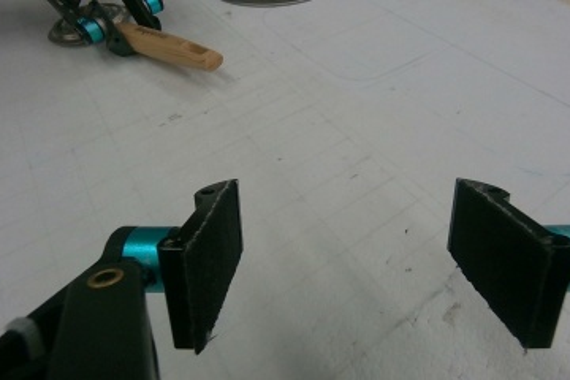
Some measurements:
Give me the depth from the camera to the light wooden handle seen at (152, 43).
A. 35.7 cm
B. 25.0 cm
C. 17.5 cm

B. 25.0 cm

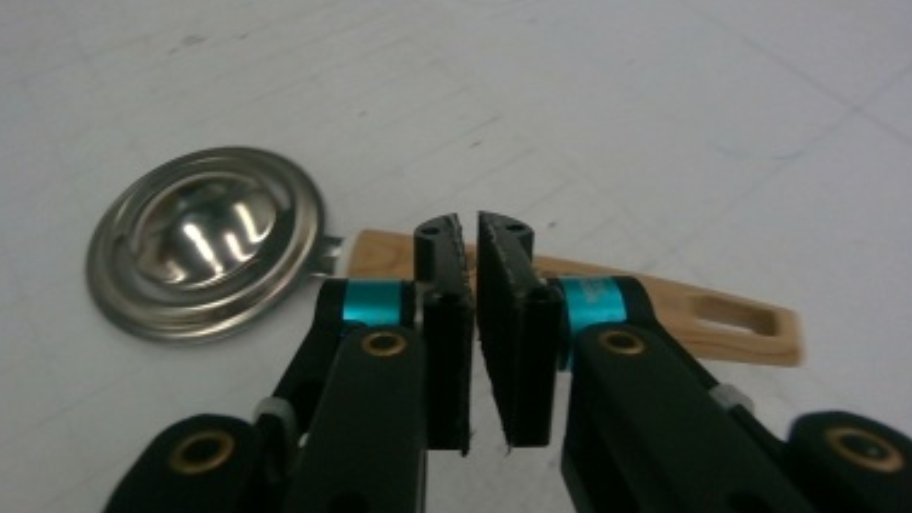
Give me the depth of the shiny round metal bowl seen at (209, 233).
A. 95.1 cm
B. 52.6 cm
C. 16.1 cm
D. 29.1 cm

C. 16.1 cm

